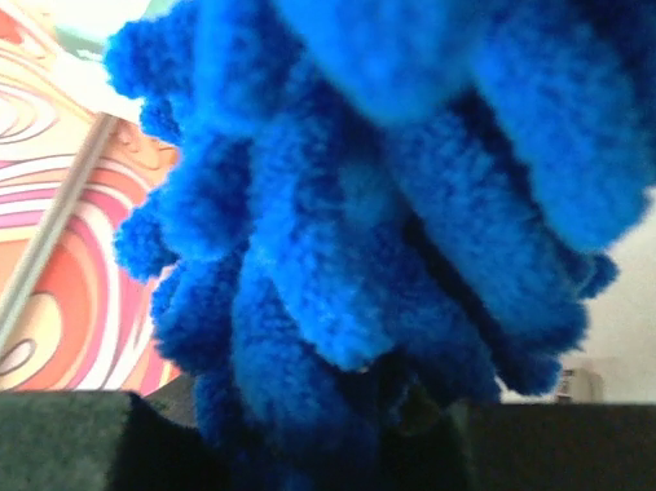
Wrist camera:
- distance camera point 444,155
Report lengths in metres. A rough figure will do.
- Roughly 0.07 m
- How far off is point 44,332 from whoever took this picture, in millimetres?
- Roughly 722 mm
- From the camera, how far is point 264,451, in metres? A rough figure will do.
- Roughly 0.06 m
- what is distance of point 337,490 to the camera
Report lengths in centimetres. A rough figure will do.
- Roughly 6 cm
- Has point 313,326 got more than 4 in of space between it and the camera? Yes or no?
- No
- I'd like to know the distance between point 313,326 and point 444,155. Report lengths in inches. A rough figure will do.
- Roughly 1 in
